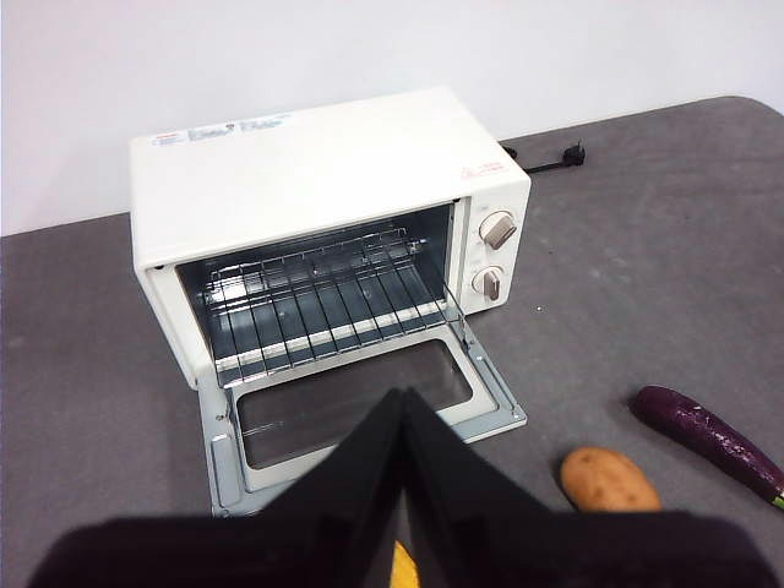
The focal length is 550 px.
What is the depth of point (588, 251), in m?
0.757
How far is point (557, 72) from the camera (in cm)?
90.6
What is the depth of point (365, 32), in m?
0.757
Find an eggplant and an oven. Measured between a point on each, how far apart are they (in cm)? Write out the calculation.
Eggplant: at (709, 429), depth ≈ 52.8 cm
Oven: at (317, 147), depth ≈ 56.2 cm
Offset across the image ≈ 46.6 cm
Depth offset = 56.2 − 52.8 = 3.4 cm
Straight-line distance = √(offset across the image² + depth offset²) = √(46.6² + 3.4²) = 46.7 cm
